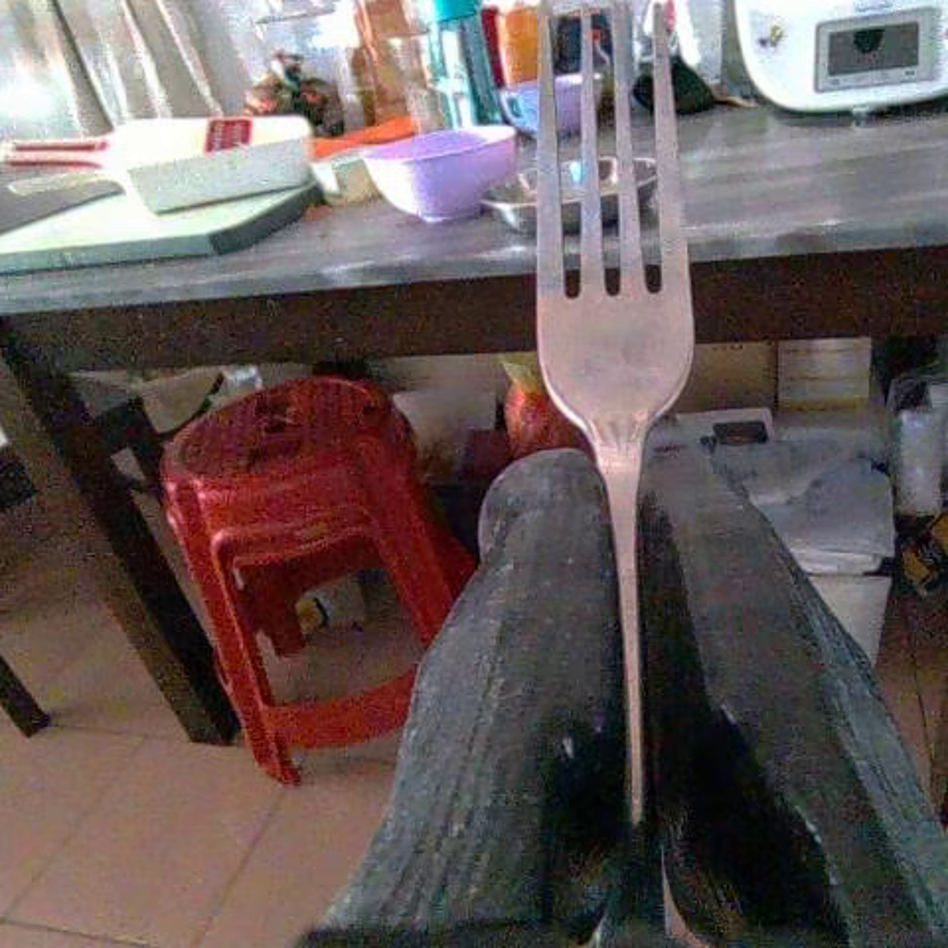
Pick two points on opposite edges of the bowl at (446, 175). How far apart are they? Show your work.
True size ≈ 12.2 cm
Endpoints: (376, 184), (513, 167)
Size in the image = √((513 - 376)² + (184 - 167)²) = 138 px
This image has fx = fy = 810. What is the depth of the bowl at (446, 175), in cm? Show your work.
Distance from the camera = focal length · true size / size in the image = 810 · 12.2 / 138 = 71.6 cm
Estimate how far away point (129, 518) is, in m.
1.00
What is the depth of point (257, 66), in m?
1.26
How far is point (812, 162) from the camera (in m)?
0.72
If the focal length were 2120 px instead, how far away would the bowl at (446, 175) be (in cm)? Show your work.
Distance from the camera = focal length · true size / size in the image = 2120 · 12.2 / 138 = 187.4 cm
